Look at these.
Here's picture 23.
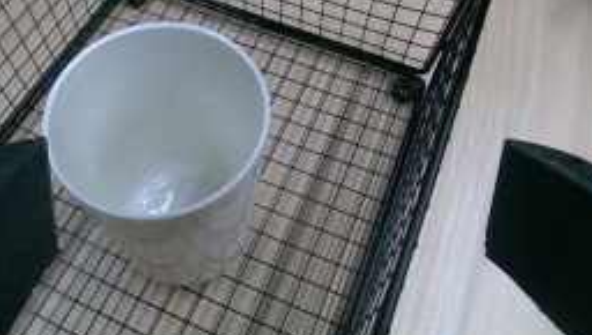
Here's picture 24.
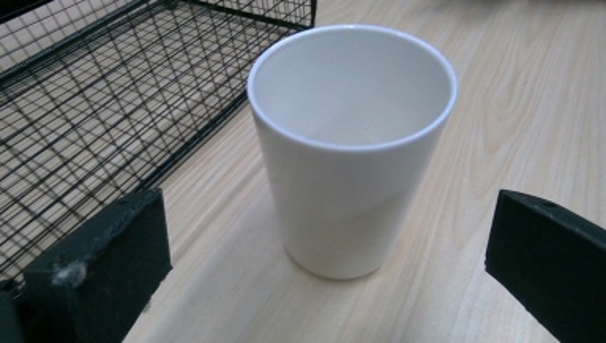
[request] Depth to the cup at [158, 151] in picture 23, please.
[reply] approx. 24.2 centimetres
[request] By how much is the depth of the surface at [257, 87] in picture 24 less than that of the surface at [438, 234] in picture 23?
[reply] 14.1 centimetres
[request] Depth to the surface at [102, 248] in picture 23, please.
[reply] approx. 24.0 centimetres
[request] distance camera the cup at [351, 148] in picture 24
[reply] approx. 9.7 centimetres
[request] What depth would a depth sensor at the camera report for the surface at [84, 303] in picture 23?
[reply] approx. 22.7 centimetres
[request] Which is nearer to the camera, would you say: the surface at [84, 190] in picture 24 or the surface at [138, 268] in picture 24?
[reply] the surface at [138, 268] in picture 24
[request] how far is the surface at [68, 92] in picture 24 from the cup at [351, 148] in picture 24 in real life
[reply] approx. 30.2 centimetres
